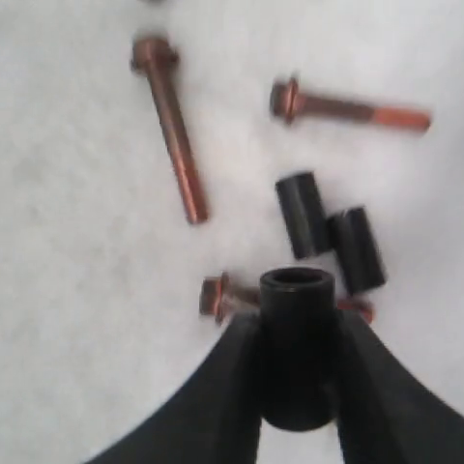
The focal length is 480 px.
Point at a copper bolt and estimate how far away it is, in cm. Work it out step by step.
Pixel: (154, 58)
Edge pixels: (146, 36), (204, 196)
Span in pixels = sqrt((204 - 146)^2 + (196 - 36)^2) = 170 px
Actual span ≈ 6.2 cm
Depth = focal length * actual span / span in pixels = 480 * 6.2 / 170 = 17.5 cm
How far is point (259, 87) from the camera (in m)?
0.192
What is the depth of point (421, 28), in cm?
20.3
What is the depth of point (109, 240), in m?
0.182
